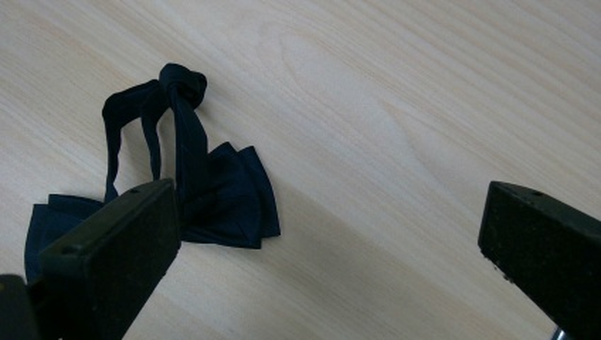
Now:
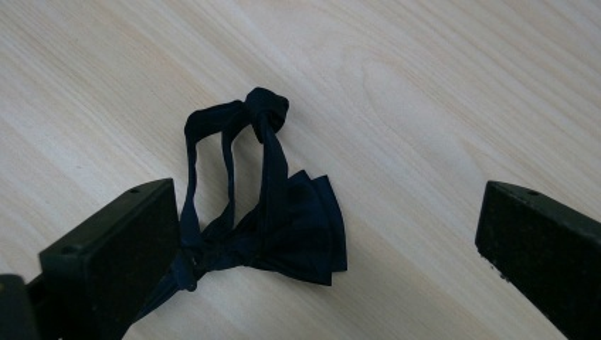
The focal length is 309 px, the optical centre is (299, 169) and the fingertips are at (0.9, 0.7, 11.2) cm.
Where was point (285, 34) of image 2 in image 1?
[203, 17]
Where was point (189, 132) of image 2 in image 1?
[108, 116]
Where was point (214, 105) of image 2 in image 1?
[132, 87]
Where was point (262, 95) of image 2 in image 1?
[175, 70]
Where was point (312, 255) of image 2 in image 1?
[241, 222]
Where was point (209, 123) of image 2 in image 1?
[130, 106]
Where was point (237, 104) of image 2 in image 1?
[154, 83]
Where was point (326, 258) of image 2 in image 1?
[256, 223]
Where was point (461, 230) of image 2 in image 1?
[388, 186]
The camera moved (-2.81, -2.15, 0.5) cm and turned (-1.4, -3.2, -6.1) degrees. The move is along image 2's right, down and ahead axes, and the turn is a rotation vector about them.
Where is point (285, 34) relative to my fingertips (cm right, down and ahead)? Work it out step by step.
In image 1: (203, 17)
Lens distortion: small
With the camera's turn undone = (203, 17) rotated by (1.4, 3.2, 6.1) degrees = (237, 1)
Shift in x = 237 - 285 = -48 px
Pixels from centre = 237 - 299 = -62 px
Depth = (focal length * move right - pixels from centre * move ahead) / shift = (309 * (-2.81) - (-62) * 0.5) / (-48) = (-868.29 - (-31)) / (-48) = -837.29 / (-48) = 17.4 cm
Right of the camera = (x - centre x) * depth / focal length = (285 - 299) * 17.4 / 309 = -0.8 cm
Down from the camera = (y - centre y) * depth / focal length = (34 - 169) * 17.4 / 309 = -7.6 cm
From the fingertips = (right, down, depth) - fingertips = (-0.8, -7.6, 17.4) - (0.9, 0.7, 11.2) = (-1.7, -8.3, 6.2) cm
Between the fingers? no
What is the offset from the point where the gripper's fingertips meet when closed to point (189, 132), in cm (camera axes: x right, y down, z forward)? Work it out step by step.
In image 1: (108, 116)
Lens distortion: small
With the camera's turn undone = (108, 116) rotated by (1.4, 3.2, 6.1) degrees = (137, 91)
Shift in x = 137 - 189 = -52 px
Pixels from centre = 137 - 299 = -162 px
Depth = (focal length * move right - pixels from centre * move ahead) / shift = (309 * (-2.81) - (-162) * 0.5) / (-52) = (-868.29 - (-81)) / (-52) = -787.29 / (-52) = 15.1 cm
Right of the camera = (x - centre x) * depth / focal length = (189 - 299) * 15.1 / 309 = -5.4 cm
Down from the camera = (y - centre y) * depth / focal length = (132 - 169) * 15.1 / 309 = -1.8 cm
From the fingertips = (right, down, depth) - fingertips = (-5.4, -1.8, 15.1) - (0.9, 0.7, 11.2) = (-6.3, -2.5, 3.9) cm
Between the fingers? no
